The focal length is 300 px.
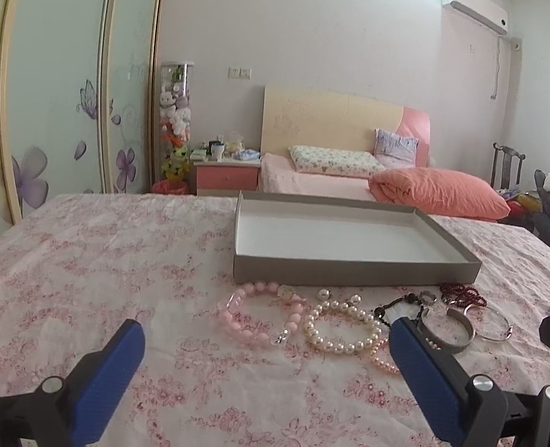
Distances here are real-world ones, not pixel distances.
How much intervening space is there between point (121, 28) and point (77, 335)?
1810mm

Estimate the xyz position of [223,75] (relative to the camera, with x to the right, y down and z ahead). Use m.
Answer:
(-0.392, -1.167, 2.100)

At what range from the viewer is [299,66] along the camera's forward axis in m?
2.128

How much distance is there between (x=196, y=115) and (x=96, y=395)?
239.8 centimetres

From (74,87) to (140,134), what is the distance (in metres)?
0.940

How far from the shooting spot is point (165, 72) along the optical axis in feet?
6.265

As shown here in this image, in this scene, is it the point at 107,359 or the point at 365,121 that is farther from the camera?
the point at 365,121

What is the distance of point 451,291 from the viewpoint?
32.1 centimetres

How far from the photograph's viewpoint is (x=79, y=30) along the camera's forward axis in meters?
0.898

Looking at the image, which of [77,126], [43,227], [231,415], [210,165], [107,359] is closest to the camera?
[107,359]

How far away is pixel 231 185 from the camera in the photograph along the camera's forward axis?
209.6 centimetres

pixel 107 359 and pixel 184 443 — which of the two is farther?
pixel 184 443

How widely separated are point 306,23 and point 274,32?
0.278 meters

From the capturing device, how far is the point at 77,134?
3.636 ft

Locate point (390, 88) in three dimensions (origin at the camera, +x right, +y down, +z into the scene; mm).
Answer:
(1010, -1188, 2251)

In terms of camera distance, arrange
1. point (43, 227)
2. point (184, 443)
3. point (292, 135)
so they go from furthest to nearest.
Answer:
point (292, 135)
point (43, 227)
point (184, 443)

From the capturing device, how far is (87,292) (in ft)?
0.844

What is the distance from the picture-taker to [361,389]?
0.638 ft

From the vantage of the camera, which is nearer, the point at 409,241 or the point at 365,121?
the point at 409,241

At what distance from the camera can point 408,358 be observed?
0.089 meters

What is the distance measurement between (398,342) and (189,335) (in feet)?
0.608

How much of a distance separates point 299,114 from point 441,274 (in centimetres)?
210.6

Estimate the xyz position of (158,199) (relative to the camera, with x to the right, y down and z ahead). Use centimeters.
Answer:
(-21.5, -4.5, 51.7)
